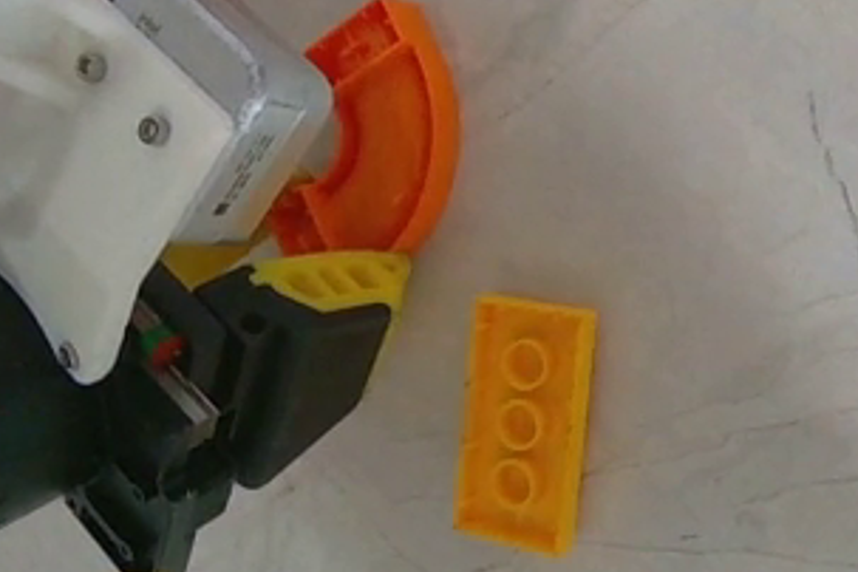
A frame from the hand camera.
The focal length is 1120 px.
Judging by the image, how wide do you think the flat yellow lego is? About 3.4 centimeters.
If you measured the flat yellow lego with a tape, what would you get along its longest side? Around 6.5 centimeters, longest side.
